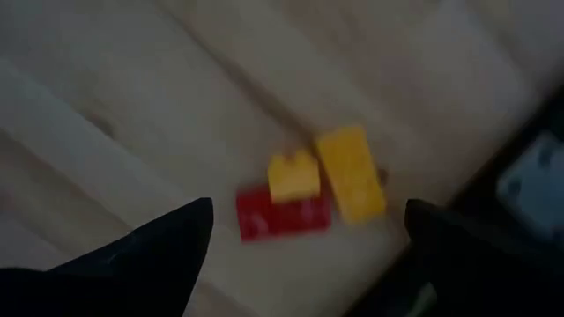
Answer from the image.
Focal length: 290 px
Estimate the actual length of the small yellow block at (x=344, y=149). (in inches) Leave out the unit.
2.6
Wider than 0.6in? I mean the small yellow block at (x=344, y=149). Write 1 for yes and 0 for no.
1
